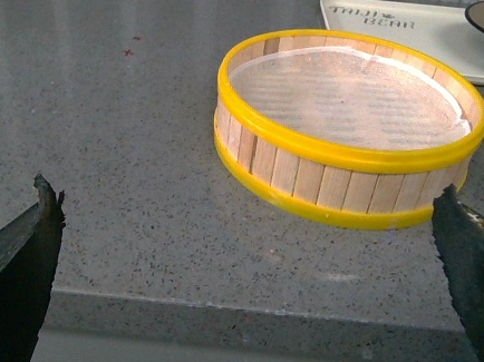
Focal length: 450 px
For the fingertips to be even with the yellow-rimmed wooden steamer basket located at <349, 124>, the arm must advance 10.1 in.
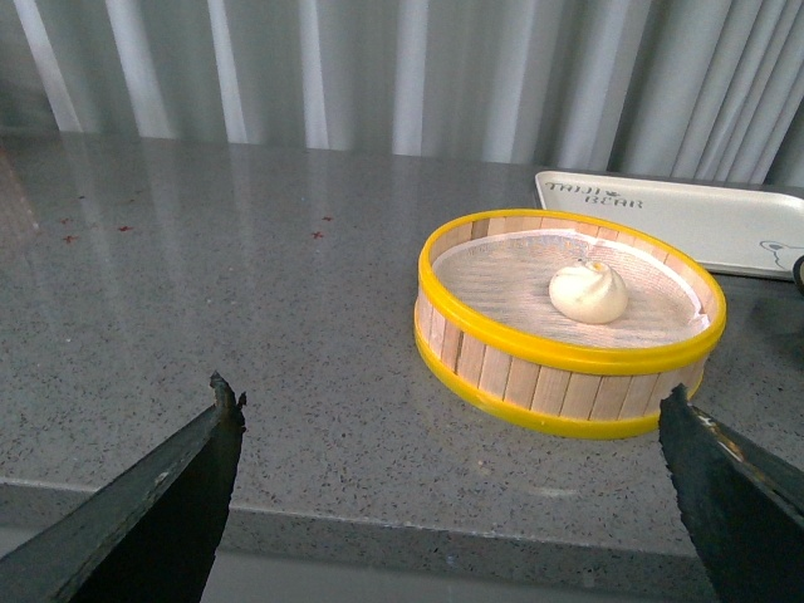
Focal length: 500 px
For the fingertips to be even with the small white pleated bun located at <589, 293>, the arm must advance 9.8 in.
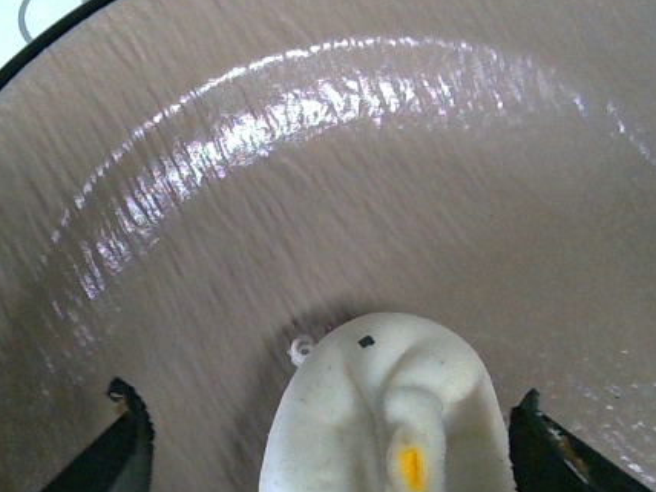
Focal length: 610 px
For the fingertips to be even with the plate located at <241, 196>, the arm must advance 2.4 in.
